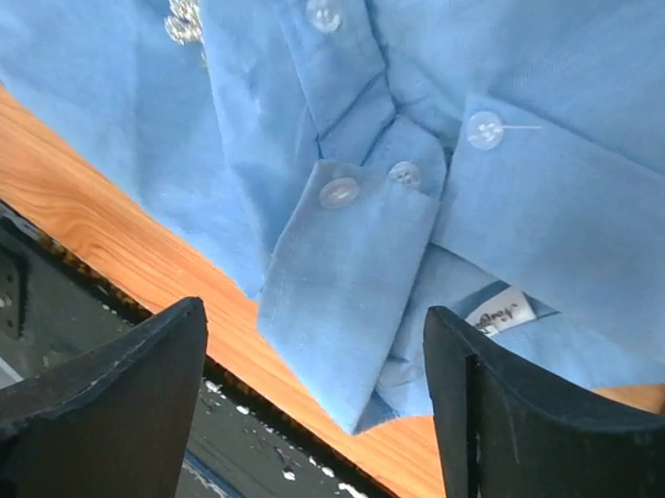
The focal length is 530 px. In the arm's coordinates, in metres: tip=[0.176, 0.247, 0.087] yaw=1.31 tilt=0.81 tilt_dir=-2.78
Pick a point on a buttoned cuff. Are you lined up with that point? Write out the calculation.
Buttoned cuff: pixel (347, 289)
Where the gripper would land, going straight down: (363, 283)
Error right in the picture ≈ -0.005 m
Error up in the picture ≈ -0.002 m
Picture right, in the arm's axes = (cos(yaw), sin(yaw)) = (cos(1.31), sin(1.31)) = (0.258, 0.966)
Picture up, in the arm's axes = (-sin(yaw), cos(yaw)) = (-0.966, 0.258)
Move = error right × picture right + error up × picture up = -0.005 × (0.258, 0.966) + (-0.002) × (-0.966, 0.258) = (0.001, -0.005) m
New position = tip + move = (0.176, 0.247) + (0.001, -0.005) = (0.177, 0.242) m
Length of the move = √(0.001² + (-0.005)²) = 0.005 m
Lined up (within 0.02 m)? 0.005 < 0.02, so yes
